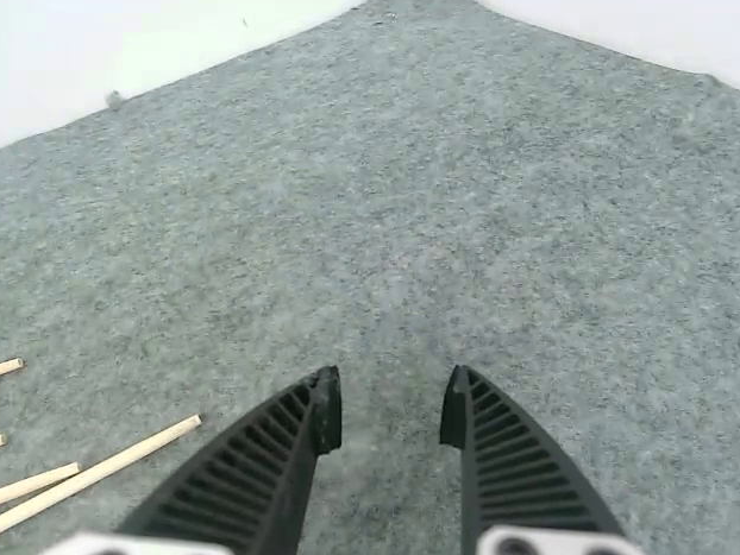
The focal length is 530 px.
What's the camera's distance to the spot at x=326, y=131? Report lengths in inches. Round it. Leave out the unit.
13
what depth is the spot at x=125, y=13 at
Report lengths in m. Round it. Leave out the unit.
0.38
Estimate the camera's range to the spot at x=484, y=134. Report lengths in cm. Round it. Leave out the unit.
32
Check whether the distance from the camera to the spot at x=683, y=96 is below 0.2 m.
Nope.
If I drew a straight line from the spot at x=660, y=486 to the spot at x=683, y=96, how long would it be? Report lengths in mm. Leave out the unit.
245
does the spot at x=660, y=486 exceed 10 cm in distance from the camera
Yep.
